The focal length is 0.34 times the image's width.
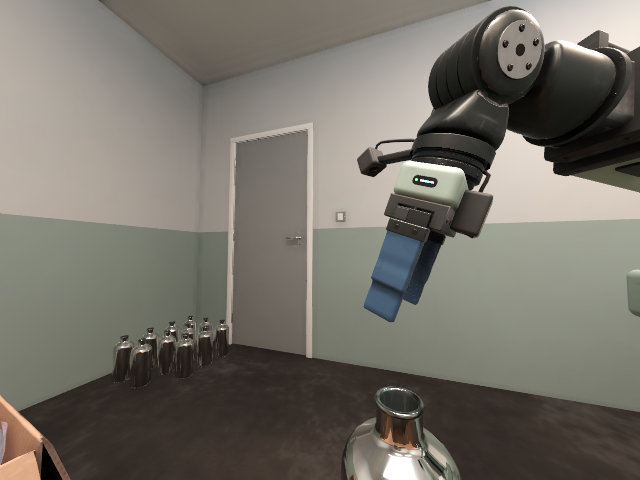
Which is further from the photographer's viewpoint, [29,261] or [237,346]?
[237,346]

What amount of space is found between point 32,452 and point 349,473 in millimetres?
283

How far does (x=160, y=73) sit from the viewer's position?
6.957ft

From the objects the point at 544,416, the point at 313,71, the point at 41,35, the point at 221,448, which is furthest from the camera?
the point at 313,71

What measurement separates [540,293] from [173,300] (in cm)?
288.8

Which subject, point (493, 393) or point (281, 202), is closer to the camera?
point (493, 393)

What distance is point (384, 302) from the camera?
0.201 m

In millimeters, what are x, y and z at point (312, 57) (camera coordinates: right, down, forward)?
(-68, -1660, 2139)

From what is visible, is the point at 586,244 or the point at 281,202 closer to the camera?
the point at 586,244

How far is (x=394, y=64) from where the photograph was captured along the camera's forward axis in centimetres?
188.9

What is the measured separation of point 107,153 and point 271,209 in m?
1.257

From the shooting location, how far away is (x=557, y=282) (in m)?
1.483

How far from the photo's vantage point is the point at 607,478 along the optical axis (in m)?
0.940

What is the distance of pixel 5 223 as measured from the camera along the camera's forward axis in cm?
128.4

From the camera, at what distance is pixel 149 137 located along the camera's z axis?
202.1 centimetres

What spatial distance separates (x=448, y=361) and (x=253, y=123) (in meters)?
2.631

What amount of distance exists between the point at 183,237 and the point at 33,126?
118.5cm

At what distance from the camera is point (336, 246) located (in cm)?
197.8

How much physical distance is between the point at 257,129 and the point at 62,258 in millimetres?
1773

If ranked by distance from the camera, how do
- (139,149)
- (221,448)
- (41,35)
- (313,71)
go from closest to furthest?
(221,448) < (41,35) < (139,149) < (313,71)

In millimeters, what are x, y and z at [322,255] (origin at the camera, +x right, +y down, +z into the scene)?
(21, 133, 2016)

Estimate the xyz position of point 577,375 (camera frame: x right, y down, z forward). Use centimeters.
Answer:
(156.6, 82.4, 143.0)

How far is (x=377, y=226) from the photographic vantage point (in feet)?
6.143
